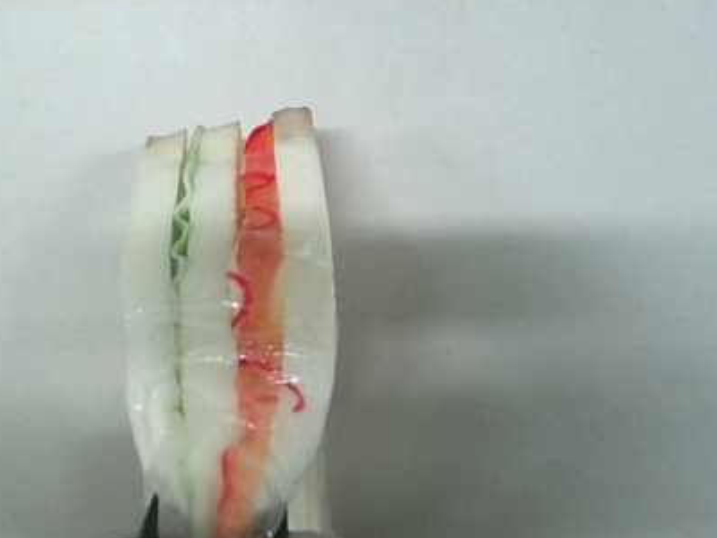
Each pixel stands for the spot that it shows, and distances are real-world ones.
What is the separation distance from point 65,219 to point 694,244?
206 millimetres

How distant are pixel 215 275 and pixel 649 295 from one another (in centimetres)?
15.4

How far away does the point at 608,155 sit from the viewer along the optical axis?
0.23 metres

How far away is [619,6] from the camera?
221 mm

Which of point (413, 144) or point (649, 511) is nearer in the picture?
point (413, 144)

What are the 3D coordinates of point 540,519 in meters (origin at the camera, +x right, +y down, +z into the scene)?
(0.064, 0.090, 0.256)

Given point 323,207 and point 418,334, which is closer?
point 323,207

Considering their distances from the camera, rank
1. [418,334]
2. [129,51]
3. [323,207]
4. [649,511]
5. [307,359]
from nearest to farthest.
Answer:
[307,359] → [323,207] → [129,51] → [418,334] → [649,511]

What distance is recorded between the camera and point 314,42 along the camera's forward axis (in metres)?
0.21

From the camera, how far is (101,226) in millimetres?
222

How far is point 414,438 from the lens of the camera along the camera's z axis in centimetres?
24.6

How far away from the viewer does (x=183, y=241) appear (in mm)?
162

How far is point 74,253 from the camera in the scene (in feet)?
0.73

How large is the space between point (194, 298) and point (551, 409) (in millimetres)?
146

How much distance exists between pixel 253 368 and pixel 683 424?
0.577 feet

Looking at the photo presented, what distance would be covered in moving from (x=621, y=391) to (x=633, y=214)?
6.1 centimetres

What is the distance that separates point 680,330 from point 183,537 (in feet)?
0.61

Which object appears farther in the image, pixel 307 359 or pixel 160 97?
pixel 160 97

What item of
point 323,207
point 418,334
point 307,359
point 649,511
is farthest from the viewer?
point 649,511

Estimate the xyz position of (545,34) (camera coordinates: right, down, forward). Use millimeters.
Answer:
(57, -72, 221)

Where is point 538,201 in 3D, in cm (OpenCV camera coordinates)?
(5.7, -2.1, 23.1)

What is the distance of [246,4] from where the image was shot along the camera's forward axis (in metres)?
0.21

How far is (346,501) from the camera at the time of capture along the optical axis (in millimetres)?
249
